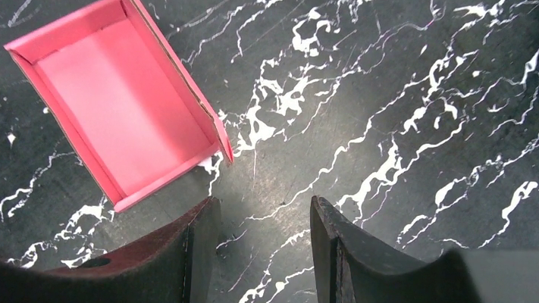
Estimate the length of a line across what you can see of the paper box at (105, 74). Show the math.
Physical span ≈ 12.9 cm
Edges: (66, 15), (175, 177)
Span in the image = √((175 - 66)² + (177 - 15)²) = 195 px
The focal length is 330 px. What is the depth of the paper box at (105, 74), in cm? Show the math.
Depth = focal length × physical span / span in the image = 330 × 12.9 / 195 = 21.8 cm
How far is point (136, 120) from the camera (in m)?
0.240
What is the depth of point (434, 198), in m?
0.291
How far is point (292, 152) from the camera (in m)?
0.267
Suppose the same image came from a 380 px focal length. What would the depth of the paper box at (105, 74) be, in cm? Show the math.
Depth = focal length × physical span / span in the image = 380 × 12.9 / 195 = 25.1 cm
